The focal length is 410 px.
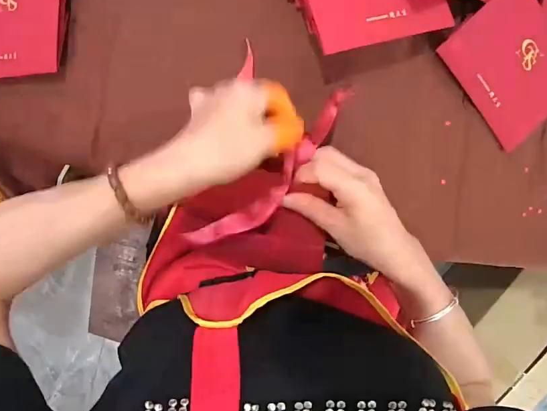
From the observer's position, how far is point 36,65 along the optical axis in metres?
0.354

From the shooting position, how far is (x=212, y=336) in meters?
0.233

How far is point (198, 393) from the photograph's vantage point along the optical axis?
0.195m

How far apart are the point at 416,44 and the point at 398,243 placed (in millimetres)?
209

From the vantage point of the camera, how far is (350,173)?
0.319 m

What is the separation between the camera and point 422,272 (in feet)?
1.125

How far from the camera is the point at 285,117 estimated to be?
317 millimetres

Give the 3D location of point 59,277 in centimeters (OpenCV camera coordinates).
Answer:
(-55.0, 19.8, 95.9)

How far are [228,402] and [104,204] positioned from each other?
5.84 inches

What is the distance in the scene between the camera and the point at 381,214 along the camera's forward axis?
0.332 meters

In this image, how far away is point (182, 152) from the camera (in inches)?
10.59

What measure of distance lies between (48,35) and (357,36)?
304 mm

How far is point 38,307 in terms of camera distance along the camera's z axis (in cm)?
99.9

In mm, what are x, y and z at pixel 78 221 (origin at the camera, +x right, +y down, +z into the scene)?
(-128, 13, 251)

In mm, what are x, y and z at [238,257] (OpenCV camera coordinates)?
(-36, 55, 428)
